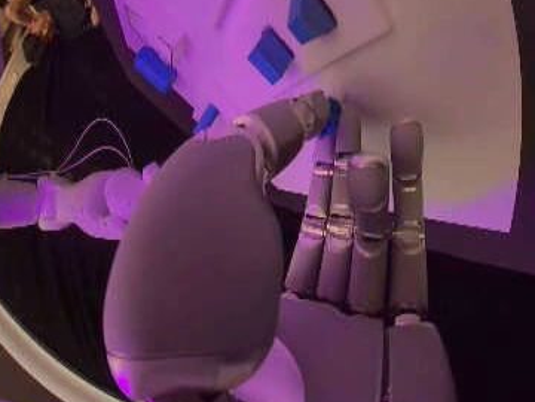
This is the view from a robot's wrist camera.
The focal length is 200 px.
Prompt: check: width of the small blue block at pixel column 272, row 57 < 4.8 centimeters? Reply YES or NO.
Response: YES

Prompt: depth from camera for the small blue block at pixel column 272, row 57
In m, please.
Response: Roughly 0.104 meters

